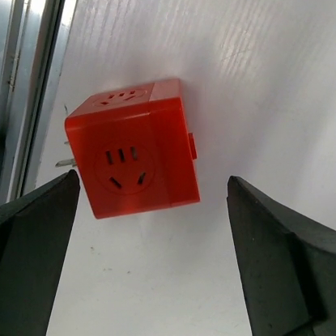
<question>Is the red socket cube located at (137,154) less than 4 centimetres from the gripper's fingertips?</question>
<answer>Yes.</answer>
